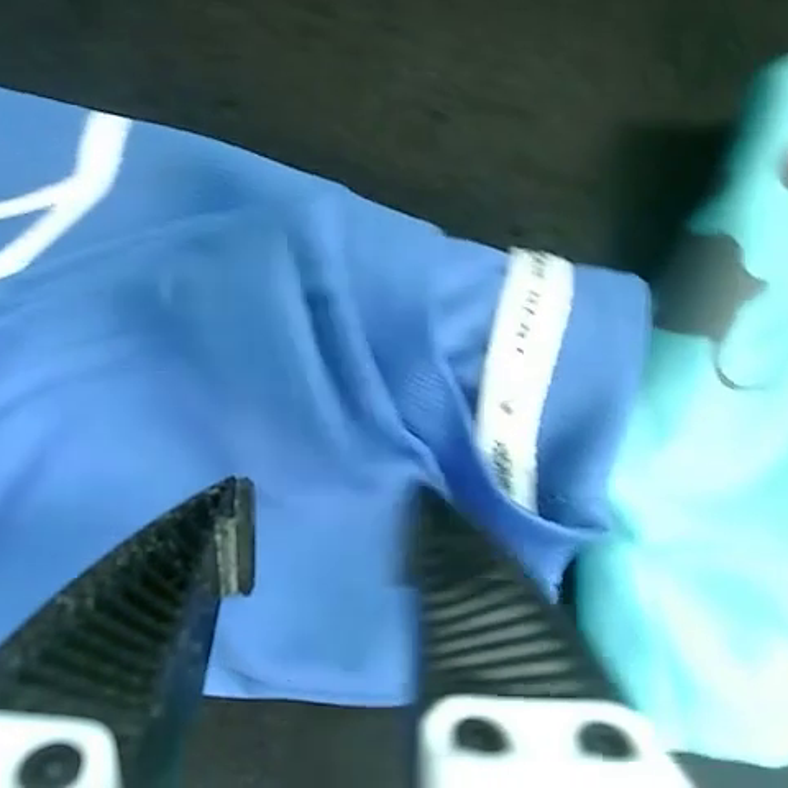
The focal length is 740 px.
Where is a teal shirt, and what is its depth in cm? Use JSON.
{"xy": [731, 476], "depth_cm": 16.1}
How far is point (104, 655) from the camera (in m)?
0.09
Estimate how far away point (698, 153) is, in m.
0.17
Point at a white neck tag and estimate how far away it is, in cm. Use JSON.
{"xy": [521, 378], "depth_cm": 14.6}
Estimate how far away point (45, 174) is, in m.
0.15
